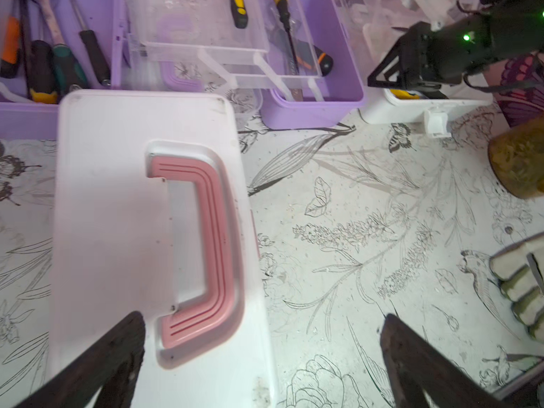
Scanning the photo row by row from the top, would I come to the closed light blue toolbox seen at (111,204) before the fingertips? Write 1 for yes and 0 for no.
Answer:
1.
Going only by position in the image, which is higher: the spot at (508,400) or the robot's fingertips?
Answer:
The robot's fingertips are higher in the image.
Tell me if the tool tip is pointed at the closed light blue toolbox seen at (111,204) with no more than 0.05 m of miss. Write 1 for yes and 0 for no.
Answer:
0
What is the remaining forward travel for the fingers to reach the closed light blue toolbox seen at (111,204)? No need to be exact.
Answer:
Around 0.09 m to go.
